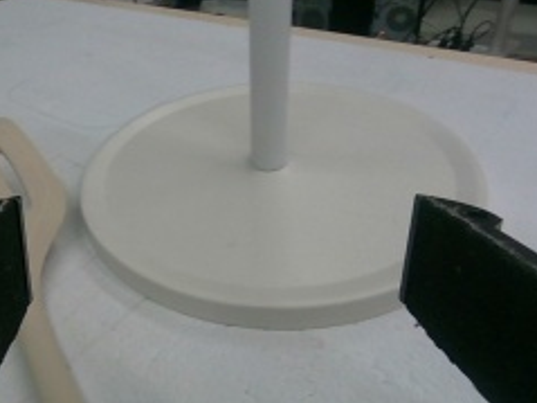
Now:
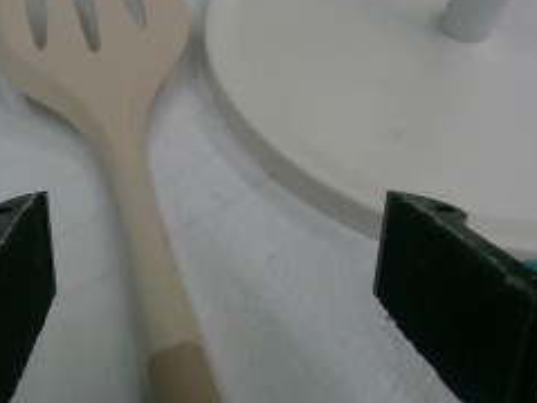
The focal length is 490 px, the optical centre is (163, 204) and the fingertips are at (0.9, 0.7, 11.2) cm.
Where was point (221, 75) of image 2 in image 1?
[95, 231]
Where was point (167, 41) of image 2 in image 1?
[51, 213]
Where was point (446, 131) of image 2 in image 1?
[268, 235]
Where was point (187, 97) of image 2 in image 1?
[75, 254]
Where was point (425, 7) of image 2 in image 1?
[239, 154]
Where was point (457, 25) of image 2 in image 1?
[261, 161]
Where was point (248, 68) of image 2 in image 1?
[116, 221]
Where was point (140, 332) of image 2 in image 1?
out of view
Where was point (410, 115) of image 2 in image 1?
[241, 230]
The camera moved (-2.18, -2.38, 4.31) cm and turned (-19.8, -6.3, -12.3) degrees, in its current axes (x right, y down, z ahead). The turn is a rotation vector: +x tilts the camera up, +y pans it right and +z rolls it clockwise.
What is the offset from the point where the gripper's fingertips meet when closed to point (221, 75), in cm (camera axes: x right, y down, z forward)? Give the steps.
Match in image 1: (95, 231)
Lens distortion: small
With the camera's turn undone = (95, 231) rotated by (19.8, 6.3, 12.3) degrees = (162, 49)
Disparity in x = 162 − 221 = -59 px
Pixels from centre = 162 − 163 = -1 px
Depth = (focal length × move right − pixels from centre × move ahead) ÷ disparity = (490 × (-2.18) − (-1) × 4.31) ÷ (-59) = (-1068.2 − (-4.31)) ÷ (-59) = -1063.89 ÷ (-59) = 18.0 cm
Right of the camera = (x − centre x) × depth ÷ focal length = (221 − 163) × 18.0 ÷ 490 = 2.1 cm
Down from the camera = (y − centre y) × depth ÷ focal length = (75 − 204) × 18.0 ÷ 490 = -4.7 cm
From the fingertips = (right, down, depth) − fingertips = (2.1, -4.7, 18.0) − (0.9, 0.7, 11.2) = (1.2, -5.4, 6.8) cm
Between the fingers? no
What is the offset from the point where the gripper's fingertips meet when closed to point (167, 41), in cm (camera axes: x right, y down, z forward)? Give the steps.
Match in image 1: (51, 213)
Lens distortion: small
With the camera's turn undone = (51, 213) rotated by (19.8, 6.3, 12.3) degrees = (121, 20)
Disparity in x = 121 − 167 = -46 px
Pixels from centre = 121 − 163 = -42 px
Depth = (focal length × move right − pixels from centre × move ahead) ÷ disparity = (490 × (-2.18) − (-42) × 4.31) ÷ (-46) = (-1068.2 − (-181.02)) ÷ (-46) = -887.18 ÷ (-46) = 19.3 cm
Right of the camera = (x − centre x) × depth ÷ focal length = (167 − 163) × 19.3 ÷ 490 = 0.2 cm
Down from the camera = (y − centre y) × depth ÷ focal length = (41 − 204) × 19.3 ÷ 490 = -6.4 cm
From the fingertips = (right, down, depth) − fingertips = (0.2, -6.4, 19.3) − (0.9, 0.7, 11.2) = (-0.7, -7.1, 8.1) cm
Between the fingers? no
